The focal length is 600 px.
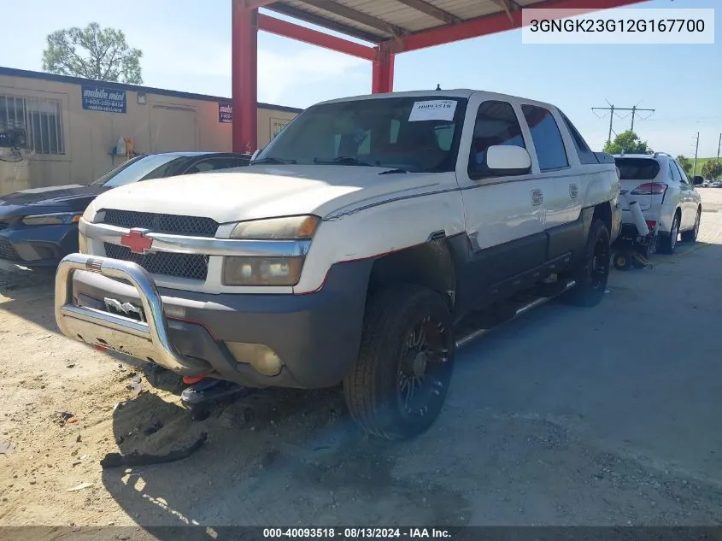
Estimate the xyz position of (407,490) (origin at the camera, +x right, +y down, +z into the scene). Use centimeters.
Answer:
(22, 103, 283)

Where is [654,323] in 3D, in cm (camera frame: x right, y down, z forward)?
(278, 50, 567)

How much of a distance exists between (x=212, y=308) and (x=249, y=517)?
932 millimetres

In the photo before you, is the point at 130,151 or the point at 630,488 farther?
the point at 130,151

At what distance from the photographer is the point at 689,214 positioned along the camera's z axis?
11281mm

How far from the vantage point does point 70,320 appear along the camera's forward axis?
9.80 ft

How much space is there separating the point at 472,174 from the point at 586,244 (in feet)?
8.32

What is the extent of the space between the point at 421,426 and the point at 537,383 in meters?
1.20

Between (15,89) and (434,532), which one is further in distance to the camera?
(15,89)

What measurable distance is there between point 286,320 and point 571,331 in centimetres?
364

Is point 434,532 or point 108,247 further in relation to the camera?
point 108,247

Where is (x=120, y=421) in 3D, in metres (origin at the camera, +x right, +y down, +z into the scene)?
(-1.41, 0.89, 3.51)

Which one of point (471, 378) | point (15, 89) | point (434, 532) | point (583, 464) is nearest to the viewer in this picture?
point (434, 532)

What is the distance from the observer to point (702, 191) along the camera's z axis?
52.0 meters

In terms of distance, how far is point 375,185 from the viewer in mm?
2971

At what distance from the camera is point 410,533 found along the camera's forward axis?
251cm

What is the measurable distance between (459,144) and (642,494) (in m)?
2.19

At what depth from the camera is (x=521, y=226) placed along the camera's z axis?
4.26 metres

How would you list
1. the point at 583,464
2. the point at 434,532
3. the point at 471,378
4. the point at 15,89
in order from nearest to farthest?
the point at 434,532 < the point at 583,464 < the point at 471,378 < the point at 15,89

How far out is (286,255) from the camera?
8.29 feet

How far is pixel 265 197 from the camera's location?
2830mm

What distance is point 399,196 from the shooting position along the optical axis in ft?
9.97

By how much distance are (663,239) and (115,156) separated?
36.3 feet
